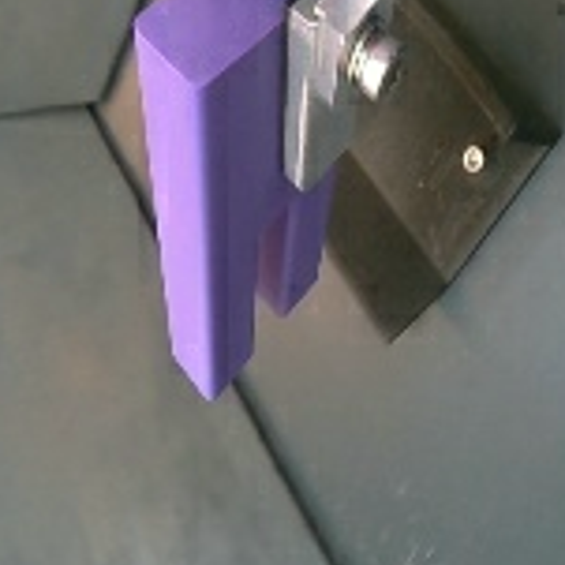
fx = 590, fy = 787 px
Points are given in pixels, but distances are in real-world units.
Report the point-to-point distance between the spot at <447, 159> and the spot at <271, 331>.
0.146 m

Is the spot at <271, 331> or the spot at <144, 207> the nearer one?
the spot at <271, 331>

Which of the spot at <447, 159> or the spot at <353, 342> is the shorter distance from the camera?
the spot at <447, 159>

